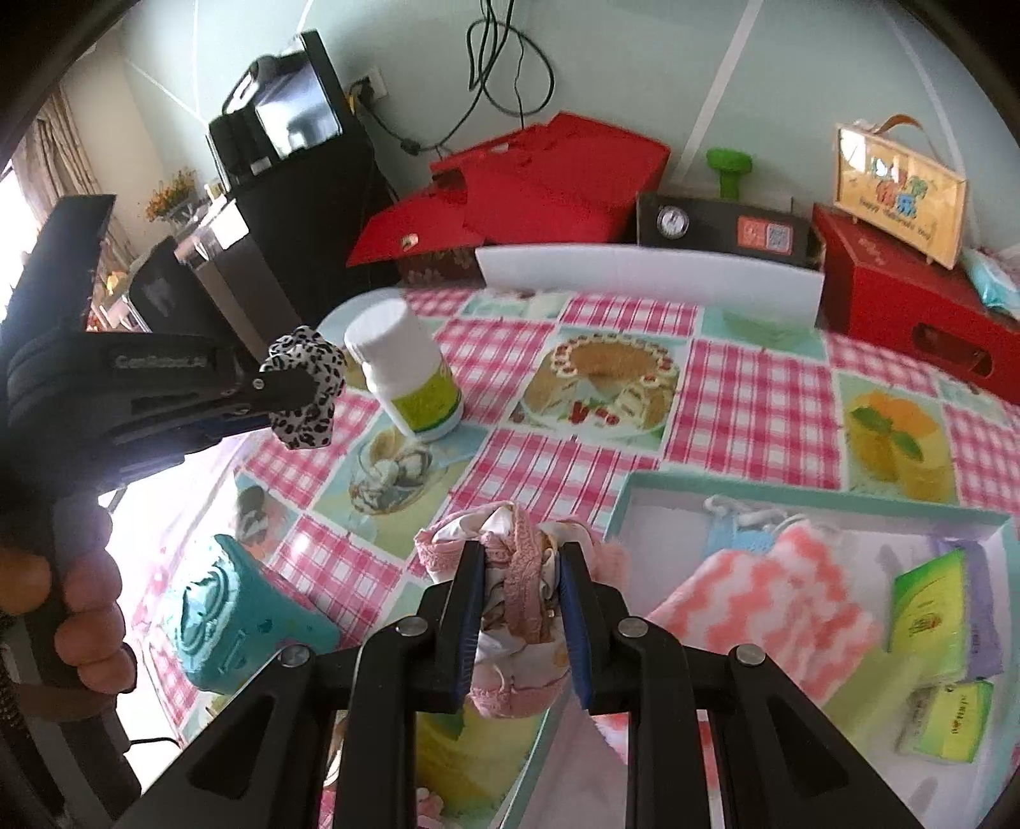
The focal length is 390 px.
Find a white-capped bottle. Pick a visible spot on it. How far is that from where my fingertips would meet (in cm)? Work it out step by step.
Where the fingertips would meet: at (520, 557), depth ≈ 12.9 cm
White-capped bottle: at (408, 375), depth ≈ 24.7 cm
Ahead = object depth − fingertip depth = 24.7 − 12.9 = 11.8 cm
Right of the fingertips ≈ -7.2 cm
Down from the fingertips ≈ -8.5 cm
Distance = √(ahead² + right² + down²) = √(11.8² + (-7.2)² + (-8.5)²) = 16.2 cm
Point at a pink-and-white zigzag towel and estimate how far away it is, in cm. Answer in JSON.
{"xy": [788, 602], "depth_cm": 10.3}
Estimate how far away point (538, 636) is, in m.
0.105
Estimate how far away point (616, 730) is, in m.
0.111
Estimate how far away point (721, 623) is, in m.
0.109
